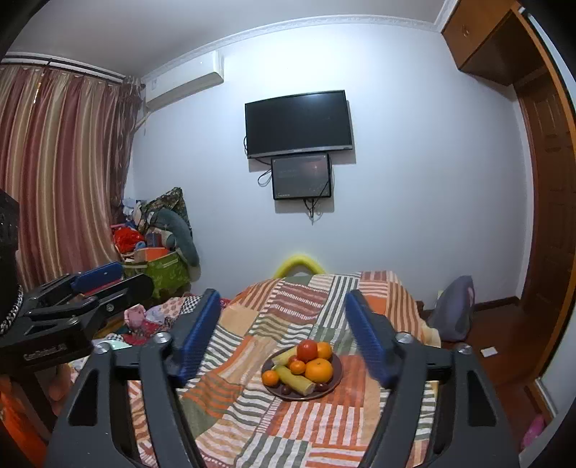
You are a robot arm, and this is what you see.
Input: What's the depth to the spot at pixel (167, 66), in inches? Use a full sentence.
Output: The camera sees the spot at pixel (167, 66) at a depth of 58.2 inches.
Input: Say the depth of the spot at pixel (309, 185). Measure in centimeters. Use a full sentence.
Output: Looking through the camera, the spot at pixel (309, 185) is about 141.2 centimeters away.
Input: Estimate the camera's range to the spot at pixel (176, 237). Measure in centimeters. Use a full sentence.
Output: The distance between the lens and the spot at pixel (176, 237) is 166.6 centimeters.
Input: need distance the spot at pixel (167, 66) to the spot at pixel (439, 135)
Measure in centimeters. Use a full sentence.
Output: Between the spot at pixel (167, 66) and the spot at pixel (439, 135), the distance is 247.3 centimeters.
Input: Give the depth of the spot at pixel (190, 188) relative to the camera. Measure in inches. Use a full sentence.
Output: The range from the camera to the spot at pixel (190, 188) is 68.0 inches.
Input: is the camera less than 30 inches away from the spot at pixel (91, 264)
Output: No
